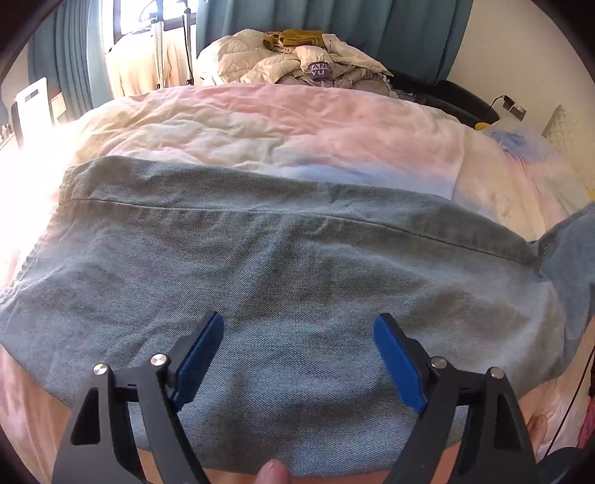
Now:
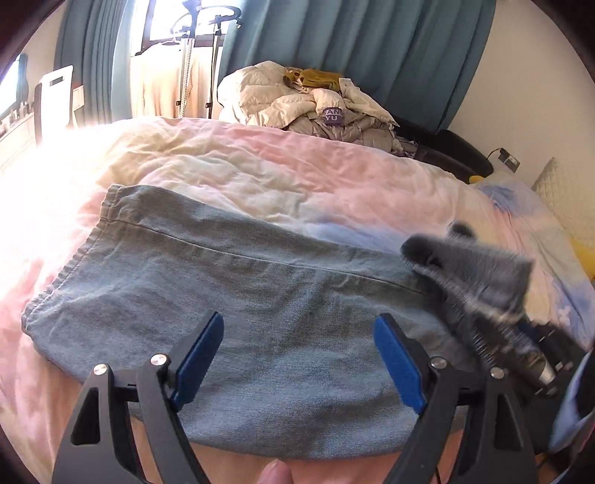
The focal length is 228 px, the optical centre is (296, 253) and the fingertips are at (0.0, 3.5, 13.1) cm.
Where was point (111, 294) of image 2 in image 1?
[56, 274]
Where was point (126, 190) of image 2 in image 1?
[80, 168]
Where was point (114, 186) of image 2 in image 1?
[70, 168]
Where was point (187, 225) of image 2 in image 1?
[136, 187]
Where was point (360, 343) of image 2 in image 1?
[349, 309]
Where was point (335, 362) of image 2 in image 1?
[311, 338]
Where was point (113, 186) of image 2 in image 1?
[70, 167]
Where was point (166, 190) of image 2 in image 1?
[116, 157]
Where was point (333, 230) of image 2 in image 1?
[313, 171]
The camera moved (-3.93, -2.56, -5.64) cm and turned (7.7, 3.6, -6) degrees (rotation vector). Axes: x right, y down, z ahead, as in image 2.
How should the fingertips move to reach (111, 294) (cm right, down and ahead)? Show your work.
Match in image 1: (56, 274)
Lens distortion: too large to triangulate
Estimated depth: about 15.1 cm
Right of the camera: about -16.5 cm
Down from the camera: about 3.7 cm
Offset = (right, down, depth) - fingertips = (-16.5, 3.7, 15.1) - (0.0, 3.5, 13.1) = (-16.5, 0.2, 2.0) cm
Is that point where the fingertips would close? no
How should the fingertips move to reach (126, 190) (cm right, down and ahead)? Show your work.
Match in image 1: (80, 168)
Lens distortion: too large to triangulate
Estimated depth: about 21.0 cm
Right of the camera: about -20.4 cm
Down from the camera: about -7.5 cm
Offset = (right, down, depth) - fingertips = (-20.4, -7.5, 21.0) - (0.0, 3.5, 13.1) = (-20.4, -11.0, 7.9) cm
Is that point where the fingertips would close? no
